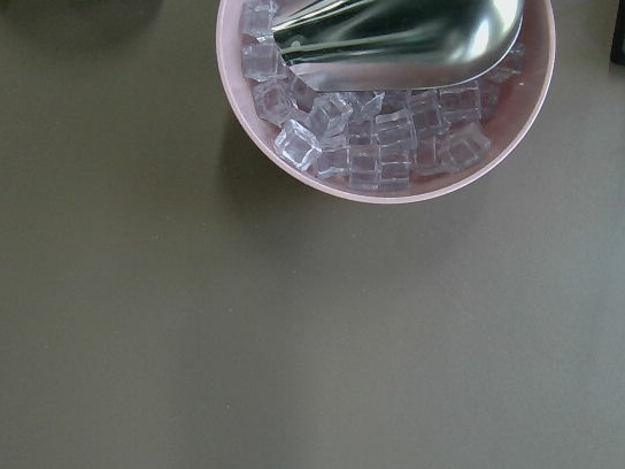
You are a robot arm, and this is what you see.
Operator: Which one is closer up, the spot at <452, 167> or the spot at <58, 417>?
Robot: the spot at <452, 167>
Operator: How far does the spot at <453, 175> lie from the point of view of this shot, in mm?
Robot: 325 mm
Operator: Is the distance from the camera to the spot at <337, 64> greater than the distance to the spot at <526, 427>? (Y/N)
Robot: N
